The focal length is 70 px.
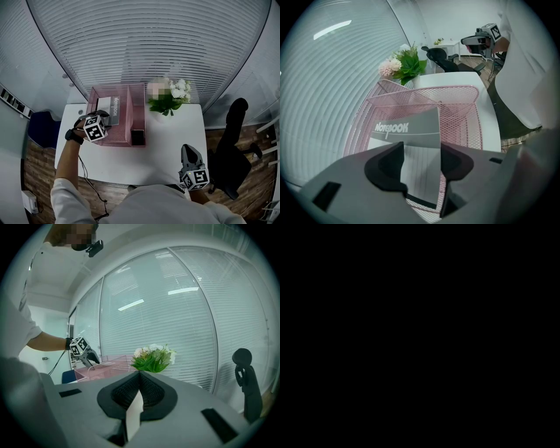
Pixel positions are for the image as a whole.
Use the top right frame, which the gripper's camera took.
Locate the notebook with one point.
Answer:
(411, 131)

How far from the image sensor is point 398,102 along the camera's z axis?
0.175 meters

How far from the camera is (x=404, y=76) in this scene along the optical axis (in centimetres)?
24.9

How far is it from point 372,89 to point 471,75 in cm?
82.7

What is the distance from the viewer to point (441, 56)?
1.884 feet

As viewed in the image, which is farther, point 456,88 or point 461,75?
point 461,75

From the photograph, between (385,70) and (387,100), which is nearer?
(387,100)

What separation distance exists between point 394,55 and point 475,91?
0.328 meters

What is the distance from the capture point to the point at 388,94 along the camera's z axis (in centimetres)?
15.2

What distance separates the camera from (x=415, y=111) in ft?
0.611

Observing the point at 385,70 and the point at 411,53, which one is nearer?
the point at 385,70

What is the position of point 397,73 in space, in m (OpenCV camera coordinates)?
(-0.092, -0.154, 0.235)

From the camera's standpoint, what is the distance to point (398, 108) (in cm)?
19.4

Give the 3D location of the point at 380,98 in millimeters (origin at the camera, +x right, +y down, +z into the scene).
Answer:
(-119, -38, 178)

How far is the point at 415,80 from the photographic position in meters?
0.324

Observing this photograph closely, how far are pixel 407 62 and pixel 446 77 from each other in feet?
1.505

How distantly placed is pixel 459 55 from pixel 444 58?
297.7 cm

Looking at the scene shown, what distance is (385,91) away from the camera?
0.878ft
